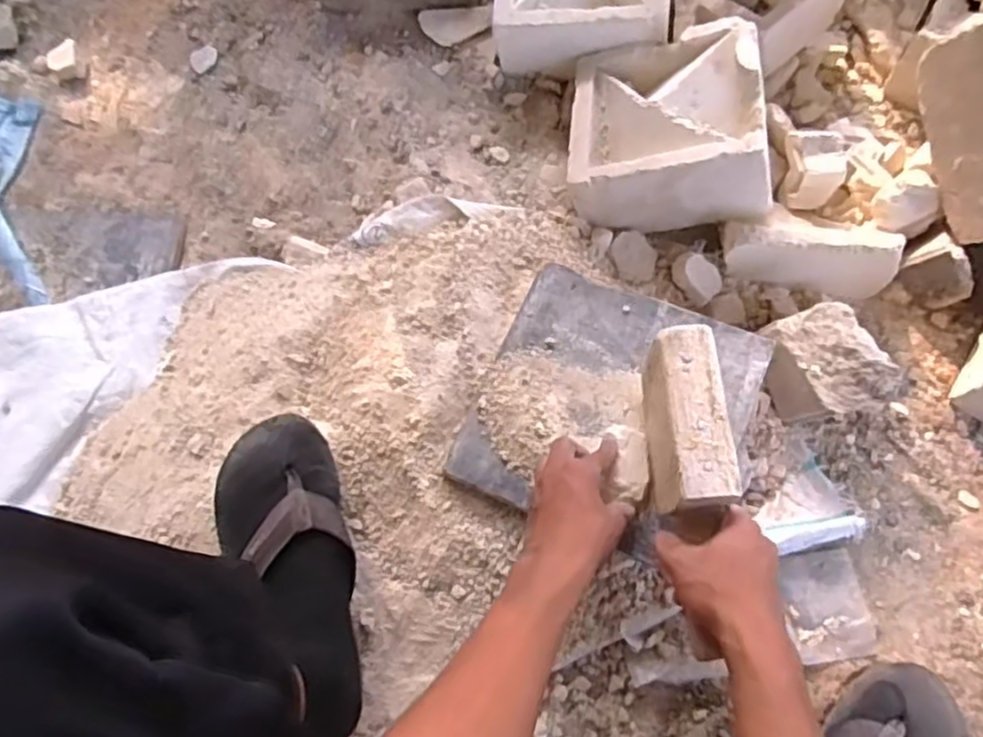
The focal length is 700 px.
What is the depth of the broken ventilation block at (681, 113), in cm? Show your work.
Edge pixels: (698, 26), (698, 226)
Actual span: about 22.5 cm
Span in the image = 226 - 26 = 200 px
Distance from the camera = focal length * actual span / span in the image = 700 * 22.5 / 200 = 78.8 cm
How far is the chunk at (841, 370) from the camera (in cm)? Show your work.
Edge pixels: (765, 378), (903, 379)
Actual span: about 13.5 cm
Span in the image = sqrt((903 - 765)^2 + (379 - 378)^2) = 138 px
Distance from the camera = focal length * actual span / span in the image = 700 * 13.5 / 138 = 68.5 cm
